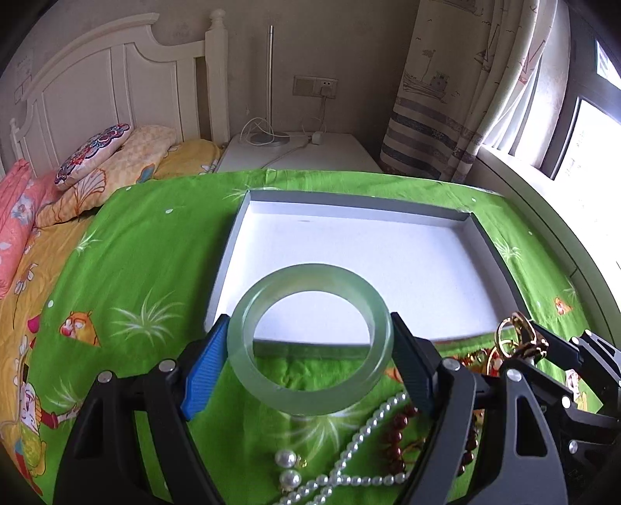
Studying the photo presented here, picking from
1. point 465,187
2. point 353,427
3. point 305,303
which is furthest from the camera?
point 465,187

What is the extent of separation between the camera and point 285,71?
720 mm

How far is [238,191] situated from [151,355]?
22.7 centimetres

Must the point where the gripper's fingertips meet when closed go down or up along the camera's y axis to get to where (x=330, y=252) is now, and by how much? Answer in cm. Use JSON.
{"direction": "up", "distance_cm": 3.8}

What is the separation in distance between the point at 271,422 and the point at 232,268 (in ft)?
0.42

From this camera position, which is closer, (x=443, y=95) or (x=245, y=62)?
(x=443, y=95)

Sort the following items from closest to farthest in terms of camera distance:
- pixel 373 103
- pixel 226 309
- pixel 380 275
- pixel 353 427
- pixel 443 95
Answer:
pixel 353 427, pixel 226 309, pixel 380 275, pixel 443 95, pixel 373 103

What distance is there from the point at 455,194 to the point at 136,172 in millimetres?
836

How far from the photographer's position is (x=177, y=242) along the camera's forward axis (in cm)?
23.0

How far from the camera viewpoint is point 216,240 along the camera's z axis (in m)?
0.23

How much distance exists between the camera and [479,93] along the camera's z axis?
0.38 m

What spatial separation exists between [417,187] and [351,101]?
713 mm

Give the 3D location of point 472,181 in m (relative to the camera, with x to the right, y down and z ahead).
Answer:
(0.448, -0.204, 0.525)

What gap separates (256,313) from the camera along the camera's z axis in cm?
11.4

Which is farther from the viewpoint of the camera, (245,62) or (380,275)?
(245,62)

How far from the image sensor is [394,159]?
2.333 ft

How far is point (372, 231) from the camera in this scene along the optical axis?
0.26m

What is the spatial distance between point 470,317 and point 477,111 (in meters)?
0.51

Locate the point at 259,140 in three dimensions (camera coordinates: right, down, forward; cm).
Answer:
(-18.5, -42.7, 79.6)

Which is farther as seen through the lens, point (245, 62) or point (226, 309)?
point (245, 62)

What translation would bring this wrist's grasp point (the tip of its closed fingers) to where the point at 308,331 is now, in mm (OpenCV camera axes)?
(0, 23, 47)

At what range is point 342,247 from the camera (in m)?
0.24

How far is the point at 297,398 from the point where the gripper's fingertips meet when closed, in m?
0.05

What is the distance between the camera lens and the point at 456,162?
1.647ft

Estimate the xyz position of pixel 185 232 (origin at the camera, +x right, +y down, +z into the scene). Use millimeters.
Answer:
(-138, -25, 240)

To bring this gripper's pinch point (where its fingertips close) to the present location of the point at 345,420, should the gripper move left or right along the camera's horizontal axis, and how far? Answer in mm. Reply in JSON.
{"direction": "right", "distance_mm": 24}

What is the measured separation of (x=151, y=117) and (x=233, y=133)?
383 mm
